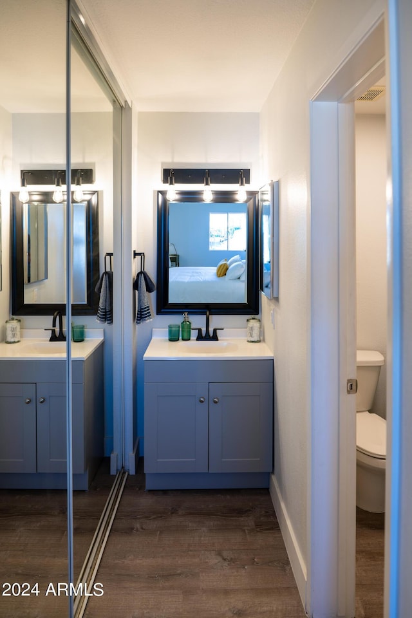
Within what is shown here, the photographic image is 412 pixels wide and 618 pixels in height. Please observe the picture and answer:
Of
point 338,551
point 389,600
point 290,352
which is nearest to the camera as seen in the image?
point 389,600

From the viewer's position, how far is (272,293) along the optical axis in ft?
8.16

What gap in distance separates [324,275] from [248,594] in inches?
55.6

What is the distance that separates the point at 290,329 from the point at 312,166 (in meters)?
0.81

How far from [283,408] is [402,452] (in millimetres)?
1351

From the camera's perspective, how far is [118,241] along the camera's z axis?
264cm

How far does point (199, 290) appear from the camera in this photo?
313cm

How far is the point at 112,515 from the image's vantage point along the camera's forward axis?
239 centimetres

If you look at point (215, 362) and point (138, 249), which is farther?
point (138, 249)

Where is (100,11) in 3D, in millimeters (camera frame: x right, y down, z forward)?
(-443, -1254, 1793)

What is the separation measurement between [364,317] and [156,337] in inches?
57.9

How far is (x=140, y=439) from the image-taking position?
10.3ft

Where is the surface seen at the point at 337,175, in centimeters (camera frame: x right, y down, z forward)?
(52, -53, 167)

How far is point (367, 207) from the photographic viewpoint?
2852mm

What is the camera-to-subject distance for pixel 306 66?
1812mm

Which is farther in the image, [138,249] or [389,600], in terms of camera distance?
[138,249]

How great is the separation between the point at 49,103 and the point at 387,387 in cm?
137

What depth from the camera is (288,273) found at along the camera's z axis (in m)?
2.19

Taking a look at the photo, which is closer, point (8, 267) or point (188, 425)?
point (8, 267)

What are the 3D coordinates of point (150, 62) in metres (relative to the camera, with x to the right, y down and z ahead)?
(-0.29, -1.31, 2.26)

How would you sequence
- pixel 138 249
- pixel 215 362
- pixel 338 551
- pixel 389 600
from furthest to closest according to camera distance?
1. pixel 138 249
2. pixel 215 362
3. pixel 338 551
4. pixel 389 600

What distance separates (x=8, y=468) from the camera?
1123 millimetres

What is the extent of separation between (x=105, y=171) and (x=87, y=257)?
1.96 feet
